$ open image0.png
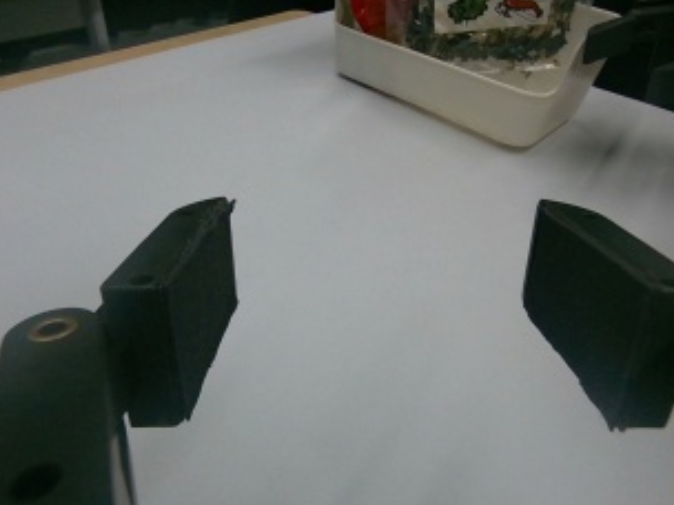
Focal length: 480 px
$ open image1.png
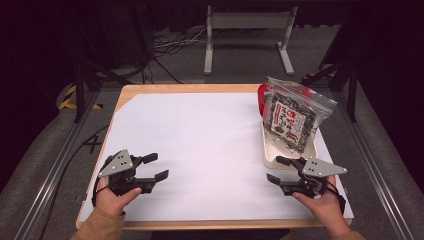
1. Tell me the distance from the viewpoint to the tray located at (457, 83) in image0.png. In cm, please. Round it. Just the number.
39
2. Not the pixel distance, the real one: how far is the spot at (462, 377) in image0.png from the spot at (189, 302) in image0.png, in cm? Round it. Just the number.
17
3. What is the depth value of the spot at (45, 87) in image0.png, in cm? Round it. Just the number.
40
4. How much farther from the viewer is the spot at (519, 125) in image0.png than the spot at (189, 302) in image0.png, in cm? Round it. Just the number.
30
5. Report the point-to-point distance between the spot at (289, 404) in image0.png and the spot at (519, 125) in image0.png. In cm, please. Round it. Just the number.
29
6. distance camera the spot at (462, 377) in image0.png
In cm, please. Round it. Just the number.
22
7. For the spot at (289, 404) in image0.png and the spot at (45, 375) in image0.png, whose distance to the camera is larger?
spot at (289, 404) in image0.png
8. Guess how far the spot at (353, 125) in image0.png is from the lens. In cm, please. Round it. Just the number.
40
